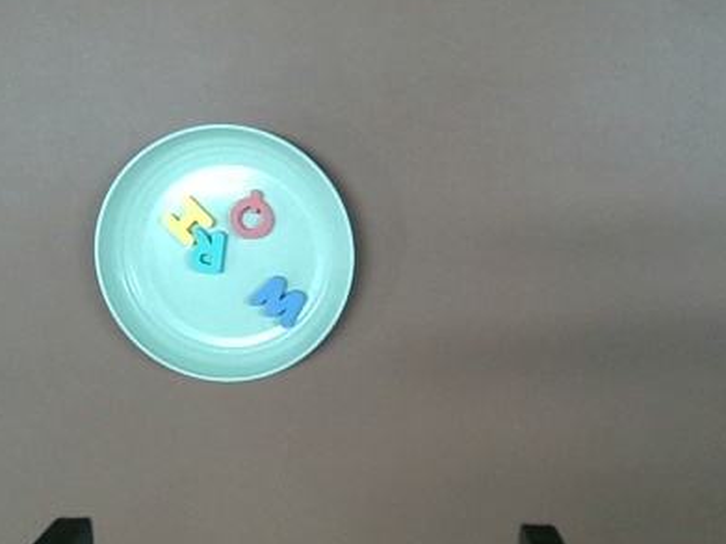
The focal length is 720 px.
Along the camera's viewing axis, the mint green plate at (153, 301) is 576 mm out.
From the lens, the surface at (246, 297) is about 578 mm away.
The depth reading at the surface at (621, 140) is 575 mm.
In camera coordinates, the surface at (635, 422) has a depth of 609 mm.
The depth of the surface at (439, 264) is 586 mm.
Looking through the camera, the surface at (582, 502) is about 618 mm away.
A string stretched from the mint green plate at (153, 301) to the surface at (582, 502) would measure 401 mm.
